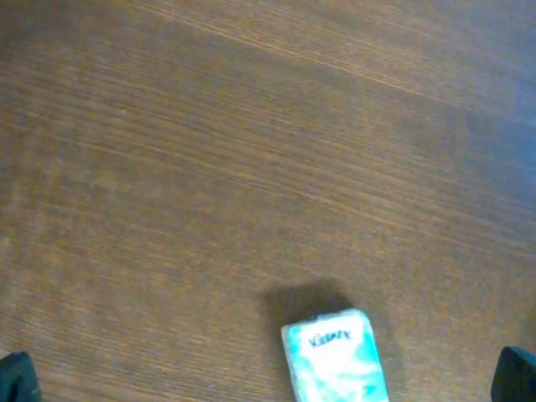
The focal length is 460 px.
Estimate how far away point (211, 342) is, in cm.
29.8
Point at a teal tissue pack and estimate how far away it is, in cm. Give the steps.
Pixel: (330, 341)
Opposite edges: (294, 390), (382, 371)
Size in the image = sqrt((382 - 294)**2 + (390 - 371)**2) = 90 px
Physical size ~ 5.4 cm
Depth = focal length * physical size / size in the image = 460 * 5.4 / 90 = 27.6 cm
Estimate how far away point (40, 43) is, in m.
0.325
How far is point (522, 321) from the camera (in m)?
0.327
